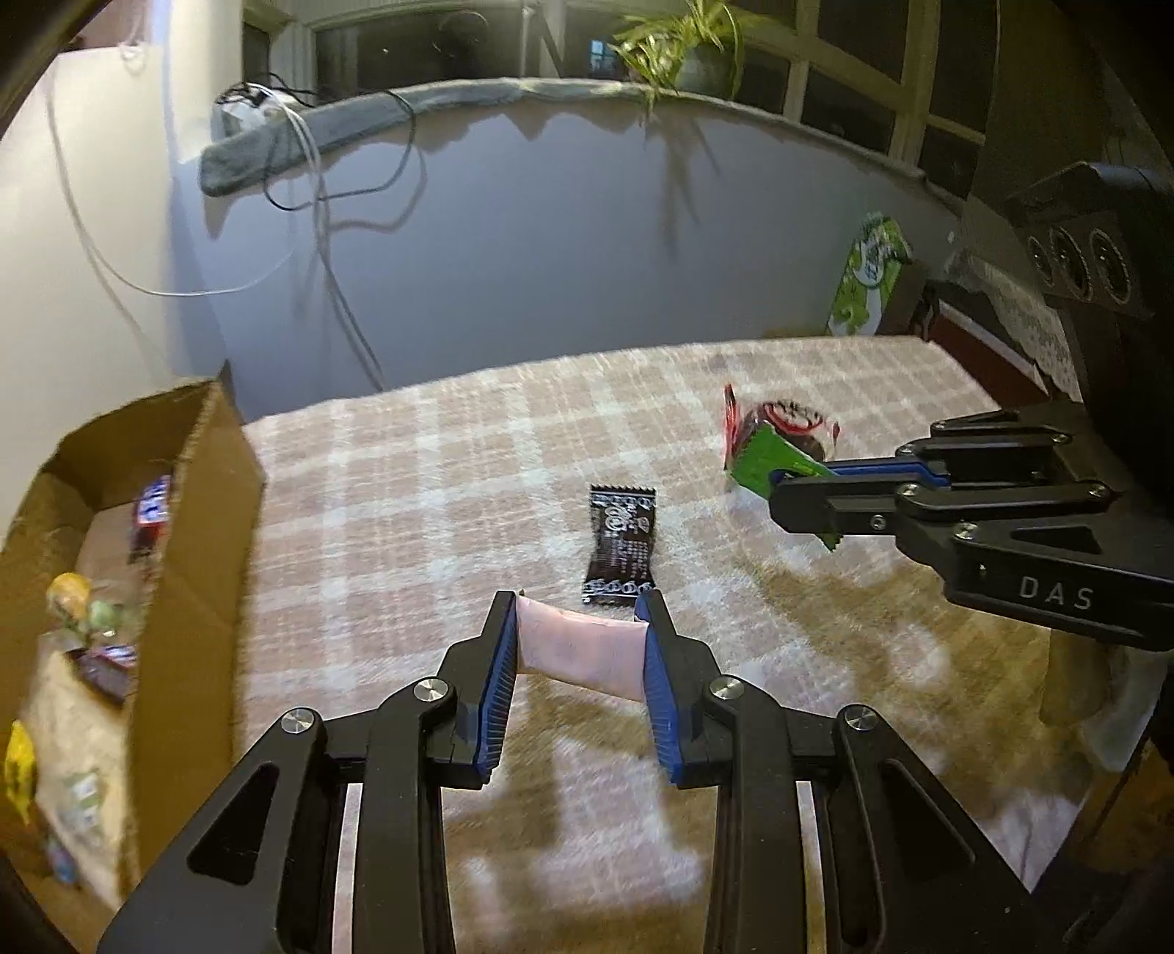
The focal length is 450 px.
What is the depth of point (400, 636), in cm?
15.1
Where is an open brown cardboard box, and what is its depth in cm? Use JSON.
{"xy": [198, 514], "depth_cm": 12.3}
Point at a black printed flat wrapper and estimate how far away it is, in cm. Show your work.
Pixel: (620, 547)
Opposite edges: (594, 544), (653, 548)
Span in pixels = sqrt((653 - 594)^2 + (548 - 544)^2) = 59 px
True span: about 2.3 cm
Depth = focal length * true span / span in pixels = 450 * 2.3 / 59 = 17.5 cm
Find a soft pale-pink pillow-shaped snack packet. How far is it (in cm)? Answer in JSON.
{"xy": [580, 649], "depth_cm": 10.3}
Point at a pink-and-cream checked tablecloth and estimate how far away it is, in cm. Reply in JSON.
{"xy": [455, 455], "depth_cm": 21.2}
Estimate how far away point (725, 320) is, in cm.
75.7
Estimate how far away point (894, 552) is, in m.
0.186
